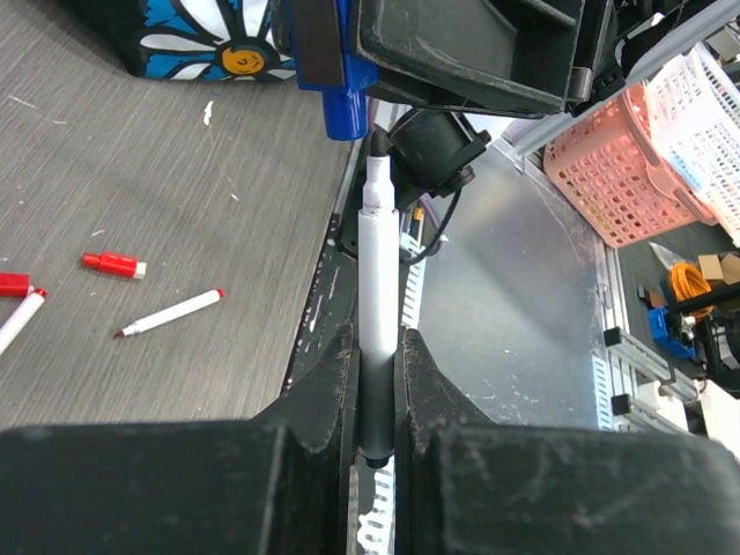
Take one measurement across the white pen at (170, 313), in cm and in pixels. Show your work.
Actual span: about 8.4 cm
Edge pixels: (116, 336), (223, 292)
Span in the image = sqrt((223 - 116)^2 + (336 - 292)^2) = 116 px
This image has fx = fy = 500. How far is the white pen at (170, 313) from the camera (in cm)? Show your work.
Distance from the camera = focal length * actual span / span in the image = 500 * 8.4 / 116 = 36.2 cm
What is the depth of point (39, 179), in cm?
35.6
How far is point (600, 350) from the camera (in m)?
0.772
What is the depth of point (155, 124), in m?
0.433
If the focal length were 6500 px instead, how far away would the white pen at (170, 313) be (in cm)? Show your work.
Distance from the camera = focal length * actual span / span in the image = 6500 * 8.4 / 116 = 470.7 cm
